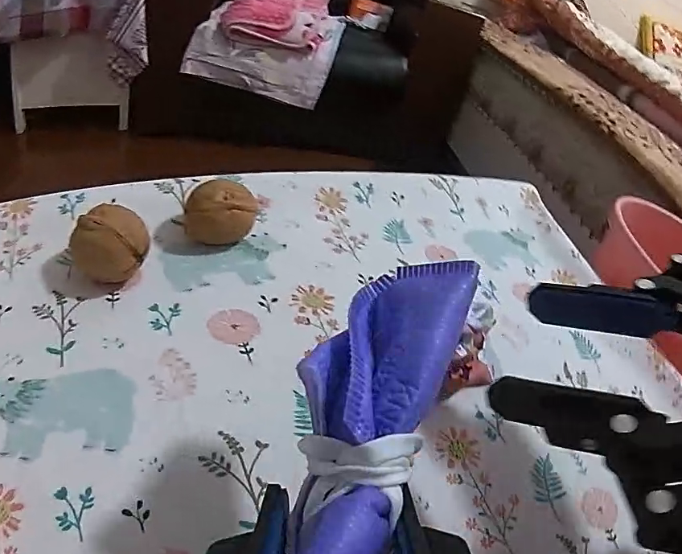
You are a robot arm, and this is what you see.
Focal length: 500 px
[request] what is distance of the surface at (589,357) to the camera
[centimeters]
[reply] Approximately 26.2 cm.
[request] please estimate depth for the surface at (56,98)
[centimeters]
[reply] Approximately 126.7 cm.
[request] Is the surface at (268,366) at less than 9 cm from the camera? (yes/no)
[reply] No.
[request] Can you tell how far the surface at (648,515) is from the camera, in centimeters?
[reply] Approximately 9.4 cm.
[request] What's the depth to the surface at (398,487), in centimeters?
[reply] Approximately 9.5 cm.
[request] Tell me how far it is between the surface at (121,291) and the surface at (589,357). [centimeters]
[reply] Approximately 25.4 cm.
